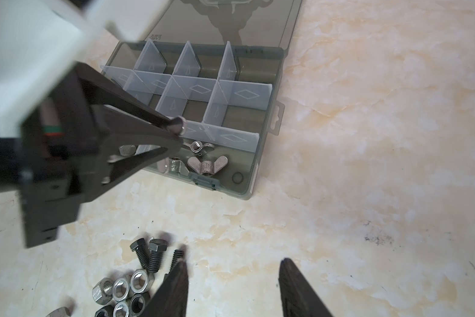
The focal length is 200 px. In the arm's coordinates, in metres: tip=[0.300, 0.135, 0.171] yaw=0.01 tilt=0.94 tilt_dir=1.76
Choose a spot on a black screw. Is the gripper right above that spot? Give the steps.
Black screw: pixel (139, 245)
Where the gripper would land: (263, 263)
Error right in the image ≈ -0.155 m
Error up in the image ≈ 0.020 m
Image right, in the arm's axes = (cos(yaw), sin(yaw)) = (cos(0.01), sin(0.01)) = (1.000, 0.010)
Image up, in the arm's axes = (-sin(yaw), cos(yaw)) = (-0.010, 1.000)
Move = error right × image right + error up × image up = -0.155 × (1.000, 0.010) + 0.020 × (-0.010, 1.000) = (-0.155, 0.018) m
New position = tip + move = (0.300, 0.135) + (-0.155, 0.018) = (0.145, 0.153) m
Distance to move = √((-0.155)² + 0.018²) = 0.156 m
Lined up (within 0.02 m)? 0.156 ≥ 0.02, so no
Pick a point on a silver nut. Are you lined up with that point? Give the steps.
Silver nut: pixel (102, 288)
Where the gripper would land: (263, 263)
Error right in the image ≈ -0.193 m
Error up in the image ≈ -0.025 m
Image right, in the arm's axes = (cos(yaw), sin(yaw)) = (cos(0.01), sin(0.01)) = (1.000, 0.010)
Image up, in the arm's axes = (-sin(yaw), cos(yaw)) = (-0.010, 1.000)
Move = error right × image right + error up × image up = -0.193 × (1.000, 0.010) + (-0.025) × (-0.010, 1.000) = (-0.193, -0.027) m
New position = tip + move = (0.300, 0.135) + (-0.193, -0.027) = (0.107, 0.108) m
Distance to move = √((-0.193)² + (-0.027)²) = 0.195 m
Lined up (within 0.02 m)? 0.195 ≥ 0.02, so no
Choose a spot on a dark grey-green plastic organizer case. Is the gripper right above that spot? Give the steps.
Dark grey-green plastic organizer case: pixel (203, 70)
Where the gripper would land: (263, 263)
Error right in the image ≈ -0.082 m
Error up in the image ≈ 0.283 m
Image right, in the arm's axes = (cos(yaw), sin(yaw)) = (cos(0.01), sin(0.01)) = (1.000, 0.010)
Image up, in the arm's axes = (-sin(yaw), cos(yaw)) = (-0.010, 1.000)
Move = error right × image right + error up × image up = -0.082 × (1.000, 0.010) + 0.283 × (-0.010, 1.000) = (-0.085, 0.282) m
New position = tip + move = (0.300, 0.135) + (-0.085, 0.282) = (0.215, 0.417) m
Distance to move = √((-0.085)² + 0.282²) = 0.295 m
Lined up (within 0.02 m)? 0.295 ≥ 0.02, so no
